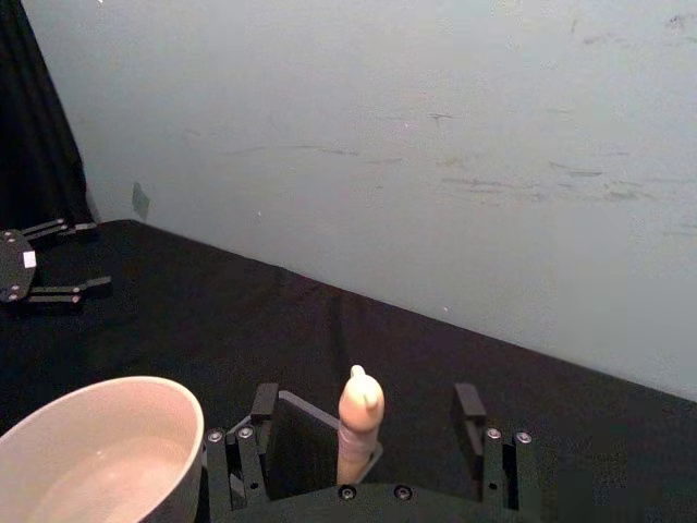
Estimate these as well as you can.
depth to the handle located at [359, 418] - 15.7 centimetres
pixel [631, 403] observed depth - 34.8 centimetres
camera depth of pixel [521, 246] - 39.6 centimetres
depth order pixel [137, 292] vs pixel [574, 242] - farther - pixel [137, 292]
direct distance pixel [207, 154]–the handle located at [359, 418] - 55.6 centimetres
lens-to-pixel [31, 154] distance - 83.5 centimetres
spatial distance pixel [31, 154] to pixel [521, 246] - 91.8 centimetres
pixel [207, 154] distance from viewpoint - 62.5 centimetres
